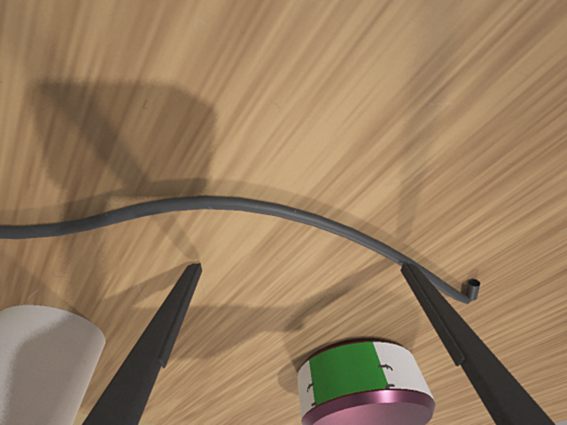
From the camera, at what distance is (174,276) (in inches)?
4.51

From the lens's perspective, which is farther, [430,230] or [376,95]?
[430,230]

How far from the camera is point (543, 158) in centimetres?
9.0

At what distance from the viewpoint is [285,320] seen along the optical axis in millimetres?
140

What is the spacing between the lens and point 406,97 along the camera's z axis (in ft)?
0.248

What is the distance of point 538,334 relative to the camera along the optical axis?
0.167m

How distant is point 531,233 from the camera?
4.41 inches

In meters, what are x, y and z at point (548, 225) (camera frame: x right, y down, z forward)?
(0.123, 0.006, 0.110)

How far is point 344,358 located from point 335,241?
86 millimetres

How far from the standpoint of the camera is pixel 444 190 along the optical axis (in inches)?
3.78

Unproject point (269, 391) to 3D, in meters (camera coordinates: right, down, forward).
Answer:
(-0.011, 0.149, 0.196)

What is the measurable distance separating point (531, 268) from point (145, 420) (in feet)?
1.036

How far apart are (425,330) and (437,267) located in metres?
0.062

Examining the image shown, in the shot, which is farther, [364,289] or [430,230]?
[364,289]

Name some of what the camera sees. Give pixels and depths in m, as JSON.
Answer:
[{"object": "can", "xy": [363, 385], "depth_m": 0.131}]

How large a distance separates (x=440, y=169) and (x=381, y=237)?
3.7cm

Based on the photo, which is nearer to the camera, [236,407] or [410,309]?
[410,309]

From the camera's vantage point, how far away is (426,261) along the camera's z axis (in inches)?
4.68
